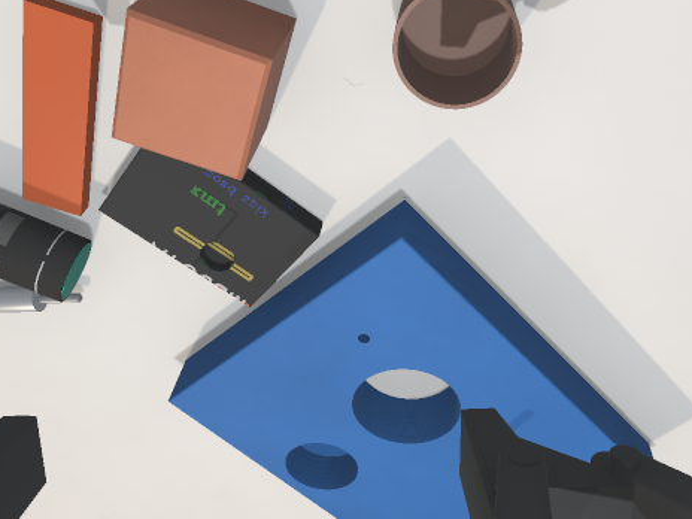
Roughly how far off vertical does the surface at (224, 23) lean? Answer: 0 deg
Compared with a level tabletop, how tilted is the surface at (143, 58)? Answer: 0 deg
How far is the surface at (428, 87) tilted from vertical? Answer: 1 deg
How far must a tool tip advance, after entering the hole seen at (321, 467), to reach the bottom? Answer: 0.7 inches
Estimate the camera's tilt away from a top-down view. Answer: 37 deg
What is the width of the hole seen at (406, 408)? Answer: 1.7 inches
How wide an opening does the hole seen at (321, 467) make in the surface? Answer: 1.3 inches
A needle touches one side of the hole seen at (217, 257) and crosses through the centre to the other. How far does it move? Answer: 0.5 inches
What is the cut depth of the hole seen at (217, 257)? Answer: 0.2 inches
